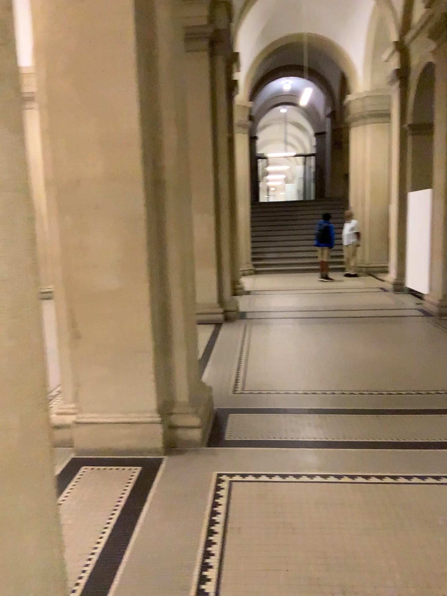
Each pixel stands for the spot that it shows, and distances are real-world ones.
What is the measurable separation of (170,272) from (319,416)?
161 centimetres

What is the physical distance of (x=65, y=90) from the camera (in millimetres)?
3072

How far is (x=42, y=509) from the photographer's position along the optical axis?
117 centimetres

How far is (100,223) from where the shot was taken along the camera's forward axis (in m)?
3.11

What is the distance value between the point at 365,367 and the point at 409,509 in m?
2.38

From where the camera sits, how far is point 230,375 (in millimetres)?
4832

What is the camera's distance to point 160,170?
3168mm

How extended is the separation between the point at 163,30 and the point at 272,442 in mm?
2764

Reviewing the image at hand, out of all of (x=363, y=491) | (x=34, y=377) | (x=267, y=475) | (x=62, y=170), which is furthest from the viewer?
(x=62, y=170)

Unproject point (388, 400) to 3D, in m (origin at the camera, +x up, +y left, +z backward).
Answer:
(-0.85, -1.35, -4.06)

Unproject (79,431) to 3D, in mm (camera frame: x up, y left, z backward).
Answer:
(-900, 972, -3311)

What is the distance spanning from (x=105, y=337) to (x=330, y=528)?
5.75ft

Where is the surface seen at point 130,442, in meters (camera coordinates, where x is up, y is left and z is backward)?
(-0.97, 0.63, -3.29)

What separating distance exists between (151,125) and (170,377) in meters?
1.66

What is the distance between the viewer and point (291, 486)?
2812 millimetres

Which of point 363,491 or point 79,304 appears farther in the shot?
point 79,304

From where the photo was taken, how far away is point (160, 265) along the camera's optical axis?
3.27 metres

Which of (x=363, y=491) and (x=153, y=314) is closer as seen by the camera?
(x=363, y=491)

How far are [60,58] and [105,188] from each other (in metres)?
0.85

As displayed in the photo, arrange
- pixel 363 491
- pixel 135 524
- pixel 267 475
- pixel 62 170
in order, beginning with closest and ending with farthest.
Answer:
pixel 135 524, pixel 363 491, pixel 267 475, pixel 62 170

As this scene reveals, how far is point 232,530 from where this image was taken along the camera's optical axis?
2424mm

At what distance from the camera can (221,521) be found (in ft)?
8.20

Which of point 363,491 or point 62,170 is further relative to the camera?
point 62,170
